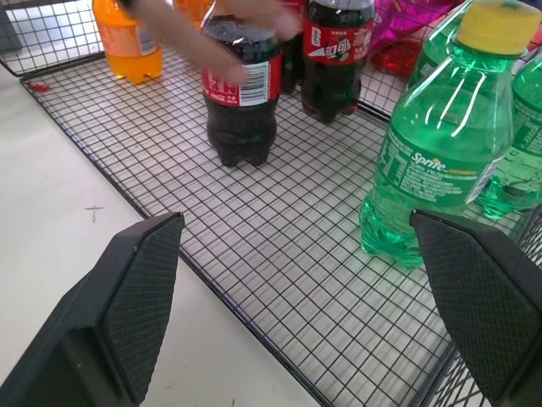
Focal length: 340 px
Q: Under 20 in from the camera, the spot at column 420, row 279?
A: yep
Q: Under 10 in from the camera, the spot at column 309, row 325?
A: yep
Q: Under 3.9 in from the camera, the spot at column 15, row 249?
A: nope
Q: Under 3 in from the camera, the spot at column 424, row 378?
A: nope
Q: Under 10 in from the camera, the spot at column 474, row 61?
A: yep
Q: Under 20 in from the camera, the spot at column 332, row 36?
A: yep
